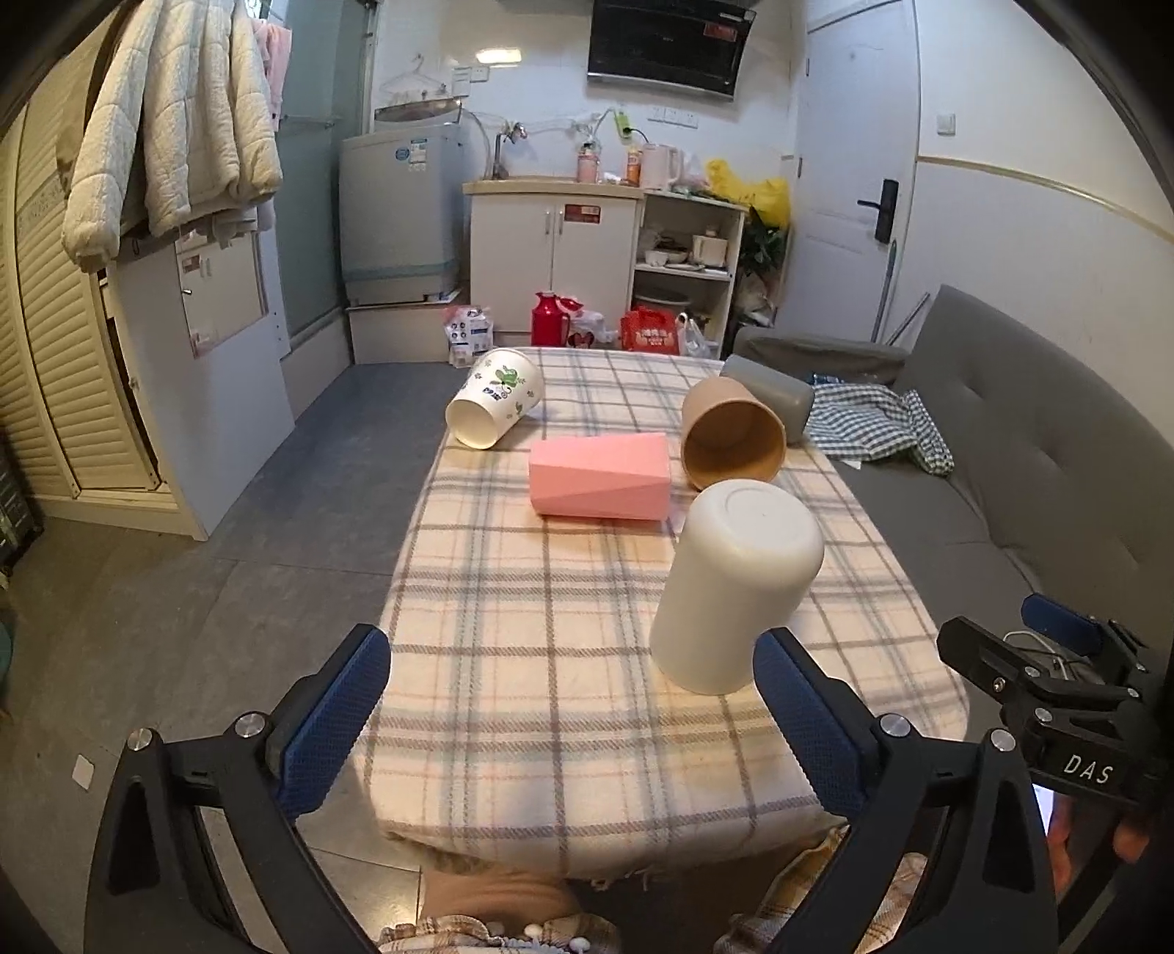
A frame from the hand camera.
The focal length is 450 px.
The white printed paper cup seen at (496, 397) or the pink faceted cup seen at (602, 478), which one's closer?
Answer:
The pink faceted cup
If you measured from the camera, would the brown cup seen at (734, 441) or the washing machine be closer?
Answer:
The brown cup
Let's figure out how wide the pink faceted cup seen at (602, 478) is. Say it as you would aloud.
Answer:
Six centimetres
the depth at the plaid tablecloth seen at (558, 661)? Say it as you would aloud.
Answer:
Twenty-four centimetres
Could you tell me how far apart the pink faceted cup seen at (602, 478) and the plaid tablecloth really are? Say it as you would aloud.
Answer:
Thirteen centimetres
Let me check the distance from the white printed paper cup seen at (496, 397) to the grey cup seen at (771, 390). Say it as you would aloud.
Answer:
Twenty-eight centimetres
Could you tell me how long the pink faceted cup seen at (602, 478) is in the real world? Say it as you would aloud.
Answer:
Ten centimetres
